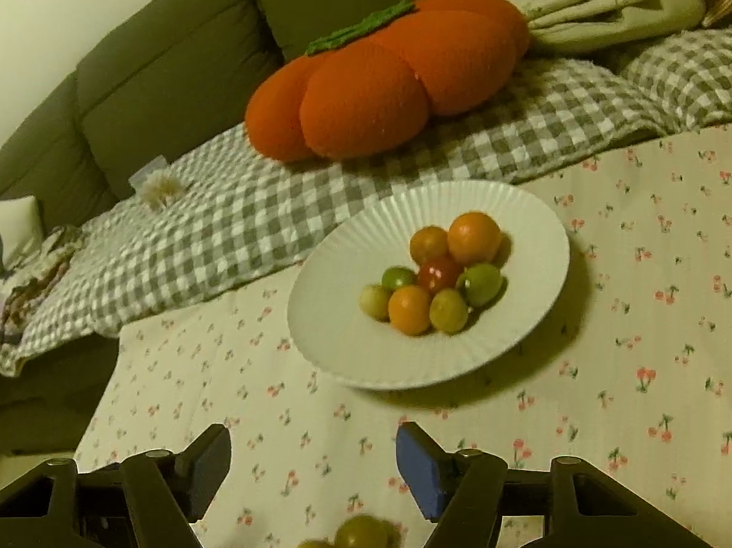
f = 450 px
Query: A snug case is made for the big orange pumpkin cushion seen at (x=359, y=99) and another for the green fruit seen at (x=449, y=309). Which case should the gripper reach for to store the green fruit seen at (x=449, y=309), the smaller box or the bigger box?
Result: The smaller box
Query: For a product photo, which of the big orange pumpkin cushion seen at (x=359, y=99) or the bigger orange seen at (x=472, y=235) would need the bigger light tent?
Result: The big orange pumpkin cushion
